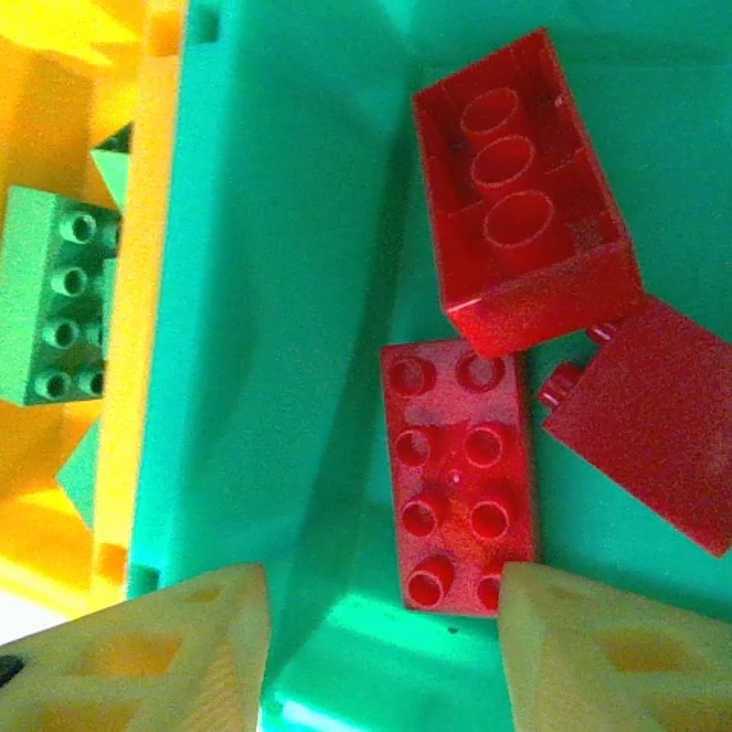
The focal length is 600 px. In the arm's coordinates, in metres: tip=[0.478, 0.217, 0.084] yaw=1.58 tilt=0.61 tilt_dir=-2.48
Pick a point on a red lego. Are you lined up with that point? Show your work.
Red lego: at (458, 423)
Spot straight below the gripper: (458, 528)
Offset right in the image: about 0.000 m
Offset up in the image: about 0.024 m
Image right, in the arm's axes = (cos(yaw), sin(yaw)) = (cos(1.58), sin(1.58)) = (-0.009, 1.000)
Image up, in the arm's axes = (-sin(yaw), cos(yaw)) = (-1.000, -0.009)
Move = offset right * image right + offset up * image up = 0.000 * (-0.009, 1.000) + 0.024 * (-1.000, -0.009) = (-0.024, 0.000) m
Target = tip + move = (0.478, 0.217) + (-0.024, 0.000) = (0.454, 0.217) m
Distance to move = sqrt((-0.024)^2 + 0.000^2) = 0.024 m
Lined up (within 0.02 m)? 0.024 >= 0.02, so no
